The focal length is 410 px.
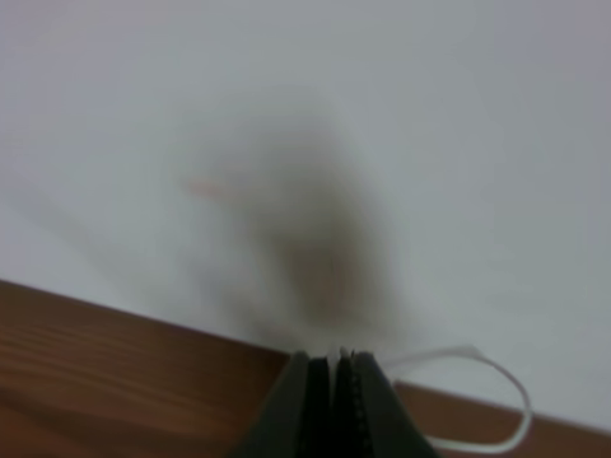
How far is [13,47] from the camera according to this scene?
27.7cm

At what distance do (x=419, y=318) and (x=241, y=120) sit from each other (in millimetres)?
178

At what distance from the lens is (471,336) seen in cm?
27.6

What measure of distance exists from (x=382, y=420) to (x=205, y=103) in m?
0.249

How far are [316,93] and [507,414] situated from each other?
0.300 m

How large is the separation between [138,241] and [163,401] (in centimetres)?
12.1

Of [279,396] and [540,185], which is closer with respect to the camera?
[279,396]

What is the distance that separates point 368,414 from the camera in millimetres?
66

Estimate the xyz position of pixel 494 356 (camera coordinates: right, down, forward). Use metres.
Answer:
(0.134, 0.091, 0.283)

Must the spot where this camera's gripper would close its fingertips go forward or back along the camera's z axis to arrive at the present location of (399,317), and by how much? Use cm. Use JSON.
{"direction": "forward", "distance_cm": 18.7}

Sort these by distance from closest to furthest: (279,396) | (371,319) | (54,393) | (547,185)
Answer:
(279,396)
(547,185)
(371,319)
(54,393)

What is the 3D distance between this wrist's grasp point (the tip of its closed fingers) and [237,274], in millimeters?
217

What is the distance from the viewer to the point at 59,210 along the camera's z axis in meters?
0.305

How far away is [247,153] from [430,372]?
21.3 cm

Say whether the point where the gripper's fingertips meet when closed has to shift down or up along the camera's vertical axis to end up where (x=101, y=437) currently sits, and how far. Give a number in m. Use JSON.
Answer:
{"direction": "down", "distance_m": 0.111}

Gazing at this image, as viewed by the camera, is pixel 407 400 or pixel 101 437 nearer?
pixel 101 437

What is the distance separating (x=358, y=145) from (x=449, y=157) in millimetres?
59

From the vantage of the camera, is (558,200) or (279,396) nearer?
(279,396)

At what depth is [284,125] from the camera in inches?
10.59

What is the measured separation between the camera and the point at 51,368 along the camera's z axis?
322 millimetres

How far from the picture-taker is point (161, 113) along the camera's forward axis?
0.907 ft

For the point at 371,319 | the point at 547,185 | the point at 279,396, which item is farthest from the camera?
the point at 371,319

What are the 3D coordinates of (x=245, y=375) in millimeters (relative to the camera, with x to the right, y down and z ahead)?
(-48, 118, 334)

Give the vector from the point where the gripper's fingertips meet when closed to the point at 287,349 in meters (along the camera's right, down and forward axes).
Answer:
(-0.020, 0.064, 0.244)

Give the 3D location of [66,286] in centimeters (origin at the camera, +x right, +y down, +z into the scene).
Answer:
(-19.5, 4.8, 35.1)

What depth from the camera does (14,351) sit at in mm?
328

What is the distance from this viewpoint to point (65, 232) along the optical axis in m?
0.312
